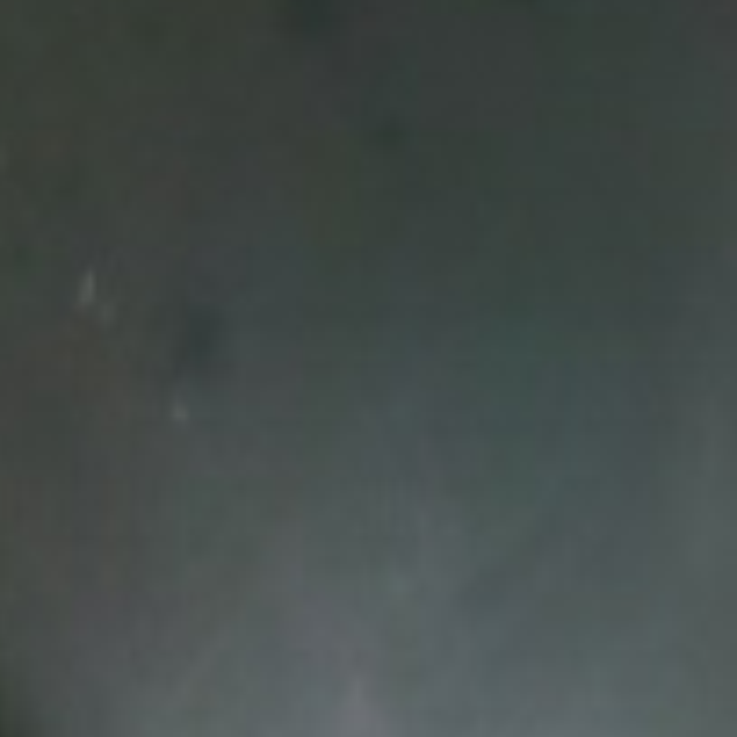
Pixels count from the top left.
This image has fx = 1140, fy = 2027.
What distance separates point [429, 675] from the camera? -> Approximately 0.182 m
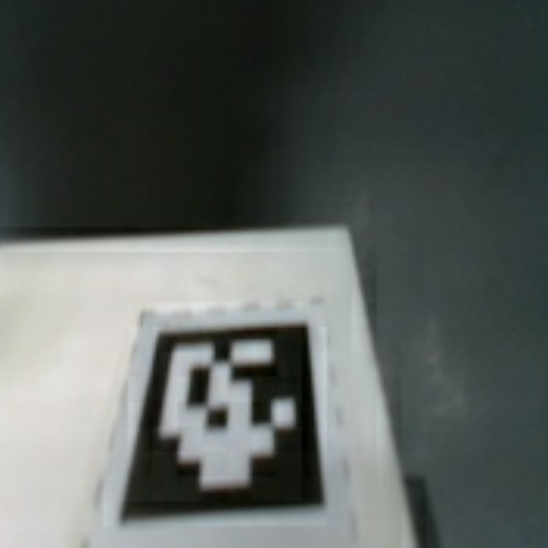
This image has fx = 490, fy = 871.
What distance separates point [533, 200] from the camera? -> Approximately 0.125 m
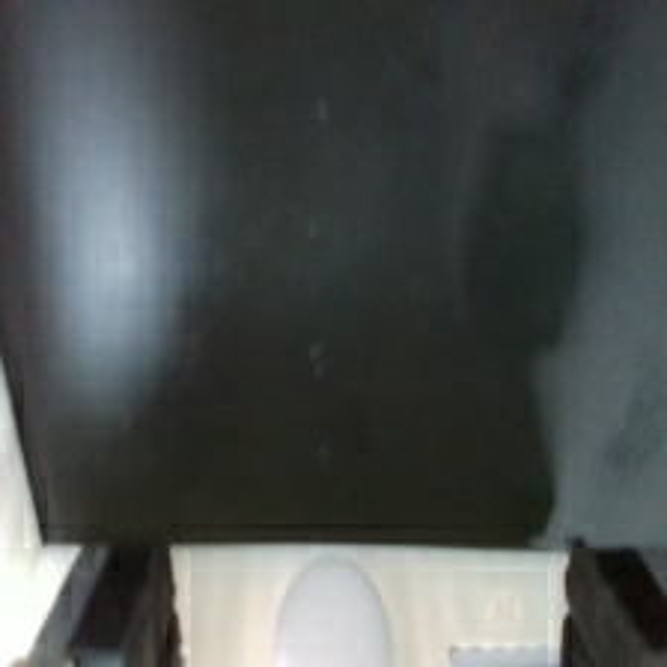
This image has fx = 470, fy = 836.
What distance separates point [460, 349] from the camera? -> Approximately 0.076 m
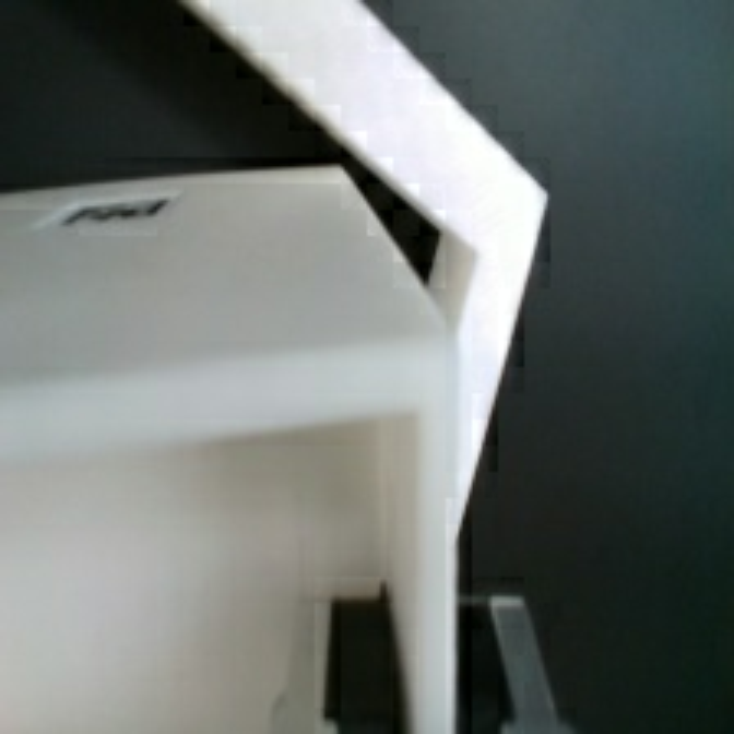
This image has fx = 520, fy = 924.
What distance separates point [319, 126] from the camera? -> Approximately 0.180 m
